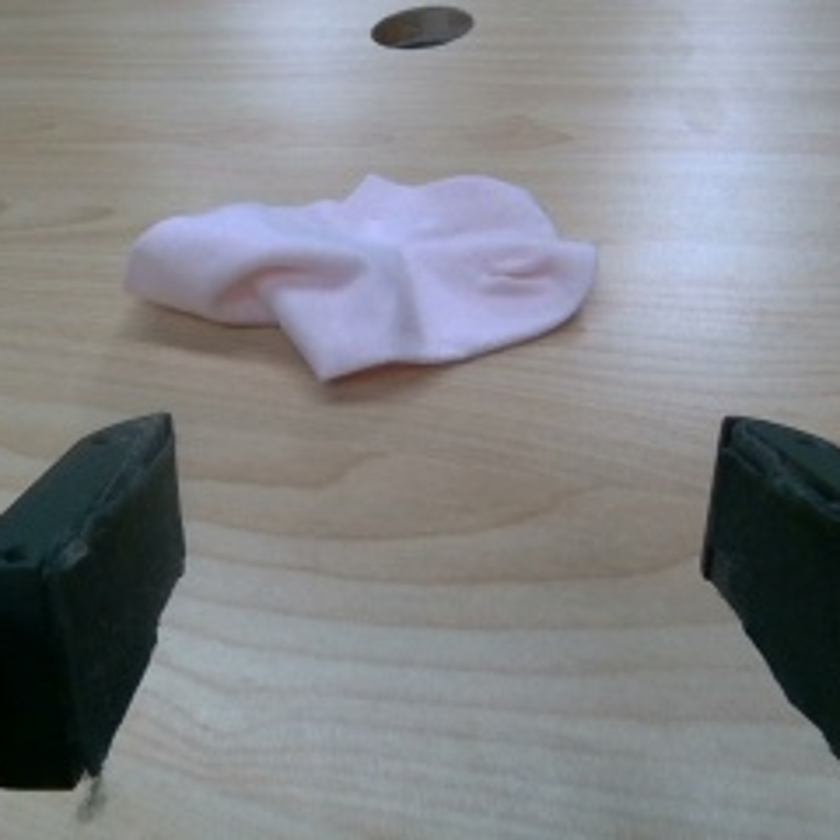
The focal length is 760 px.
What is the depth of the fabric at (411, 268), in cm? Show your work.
Physical span ≈ 12.3 cm
Edge pixels: (165, 306), (581, 243)
Span in the image = √((581 − 165)² + (306 − 243)²) = 421 px
Depth = focal length × physical span / span in the image = 760 × 12.3 / 421 = 22.2 cm
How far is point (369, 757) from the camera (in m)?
0.145
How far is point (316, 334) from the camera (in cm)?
20.4
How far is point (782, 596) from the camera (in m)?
0.082
